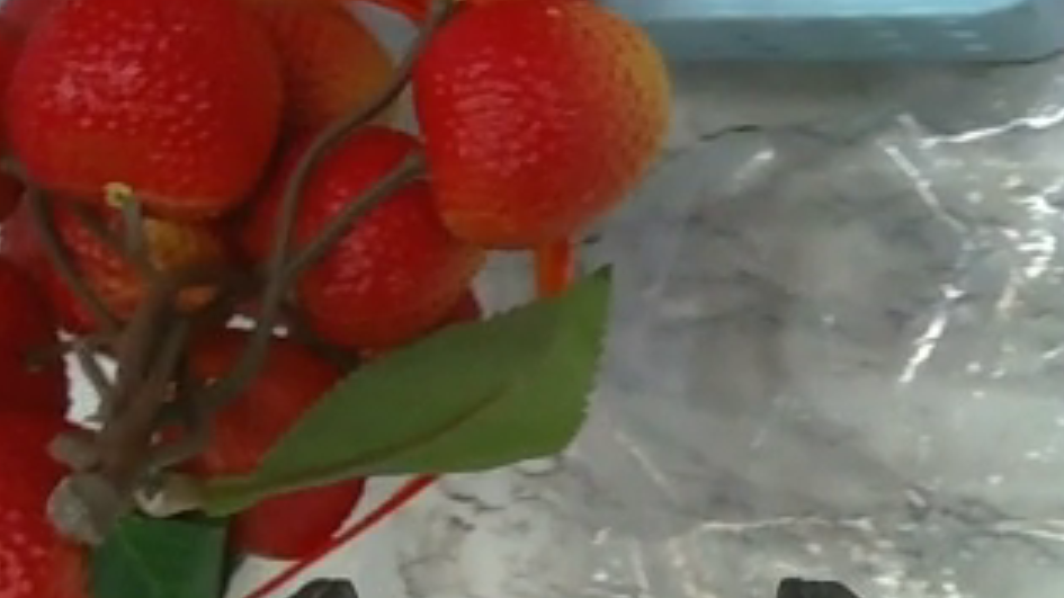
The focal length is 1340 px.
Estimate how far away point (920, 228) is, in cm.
29.4
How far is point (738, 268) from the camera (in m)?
0.313
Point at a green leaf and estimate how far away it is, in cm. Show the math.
Location: (481, 396)
Endpoints: (208, 501), (600, 353)
Apparent size = sqrt((600 - 208)**2 + (501 - 353)**2) = 419 px
Actual size ~ 6.3 cm
Distance = focal length * actual size / apparent size = 1340 * 6.3 / 419 = 20.1 cm
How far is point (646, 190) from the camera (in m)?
0.321
